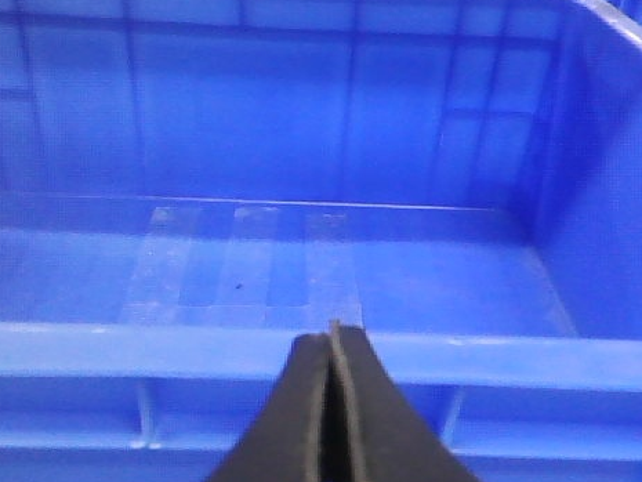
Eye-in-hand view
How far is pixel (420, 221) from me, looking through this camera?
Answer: 17.9 inches
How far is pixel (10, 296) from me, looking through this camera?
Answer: 14.9 inches
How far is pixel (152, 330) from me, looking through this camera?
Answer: 5.4 inches
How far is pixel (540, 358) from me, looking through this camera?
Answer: 5.5 inches
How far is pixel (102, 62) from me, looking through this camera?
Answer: 15.9 inches
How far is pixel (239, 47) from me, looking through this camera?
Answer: 15.7 inches
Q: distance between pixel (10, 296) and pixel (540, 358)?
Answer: 12.7 inches
